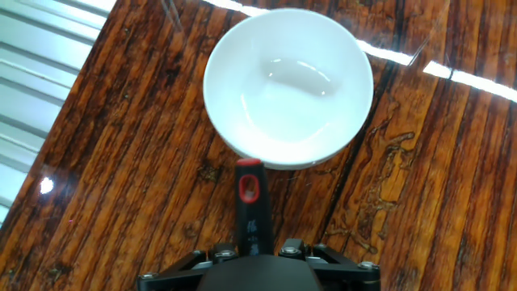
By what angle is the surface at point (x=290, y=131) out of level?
3°
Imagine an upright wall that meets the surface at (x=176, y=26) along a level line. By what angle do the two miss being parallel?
90°
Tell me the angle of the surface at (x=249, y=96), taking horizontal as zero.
32°
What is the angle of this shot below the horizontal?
73°
